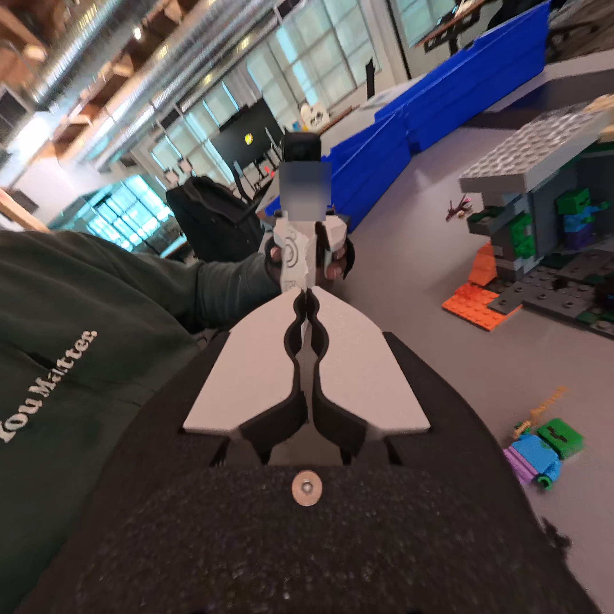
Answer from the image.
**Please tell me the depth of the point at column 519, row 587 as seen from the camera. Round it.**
4 cm from the camera.

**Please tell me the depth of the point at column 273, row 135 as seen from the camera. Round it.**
488 cm from the camera.

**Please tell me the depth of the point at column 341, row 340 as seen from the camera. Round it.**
9 cm from the camera.

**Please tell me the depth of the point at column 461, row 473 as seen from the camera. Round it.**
6 cm from the camera.

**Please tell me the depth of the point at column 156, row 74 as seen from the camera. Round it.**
413 cm from the camera.

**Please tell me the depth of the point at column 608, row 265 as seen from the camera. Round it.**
18 cm from the camera.

